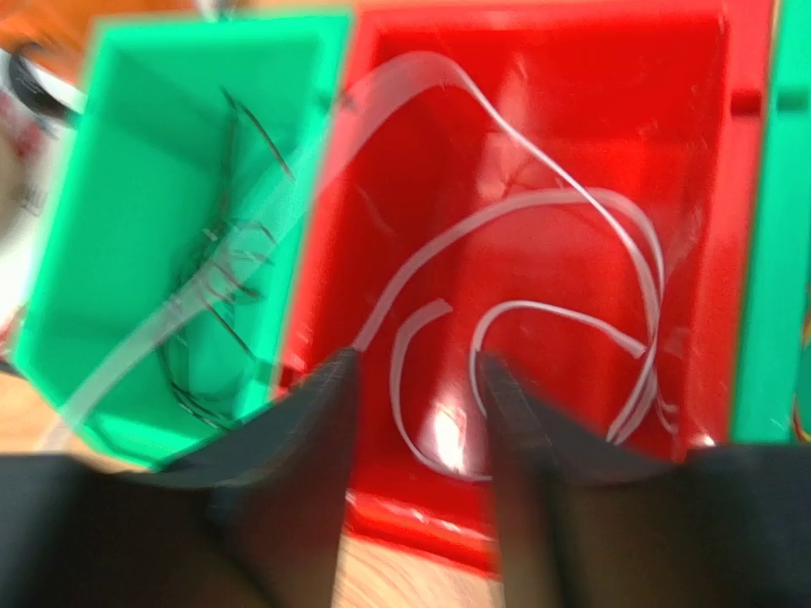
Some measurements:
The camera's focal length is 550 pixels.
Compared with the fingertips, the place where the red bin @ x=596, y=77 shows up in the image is higher.
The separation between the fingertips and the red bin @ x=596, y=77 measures 11 centimeters.
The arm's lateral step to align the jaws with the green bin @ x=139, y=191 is 12 centimeters left.
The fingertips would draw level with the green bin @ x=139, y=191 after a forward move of 10 centimeters.
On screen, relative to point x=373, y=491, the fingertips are higher.
